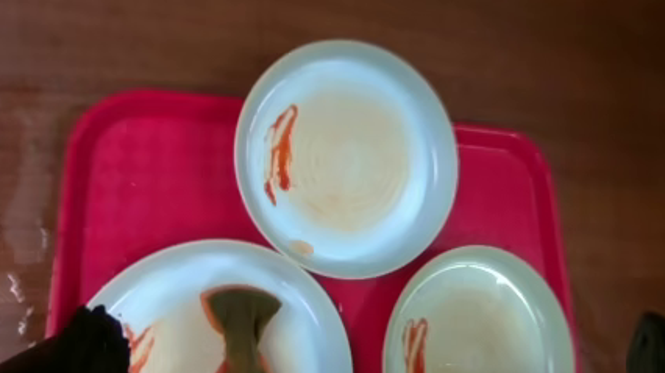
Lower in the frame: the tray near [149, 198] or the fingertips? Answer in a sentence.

In the frame, the fingertips appear lower than the tray near [149, 198].

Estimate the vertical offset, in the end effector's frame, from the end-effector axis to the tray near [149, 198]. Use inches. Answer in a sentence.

The up/down move of the end effector in its own frame that lines it up with the tray near [149, 198] is 4.1in down.

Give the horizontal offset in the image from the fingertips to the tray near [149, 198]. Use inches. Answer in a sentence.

The side offset from the fingertips to the tray near [149, 198] works out to 6.2in to the left.

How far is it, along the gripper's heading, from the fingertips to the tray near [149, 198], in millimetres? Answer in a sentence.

The tray near [149, 198] lies ahead of the gripper tips, along the gripper axis, by 230mm.

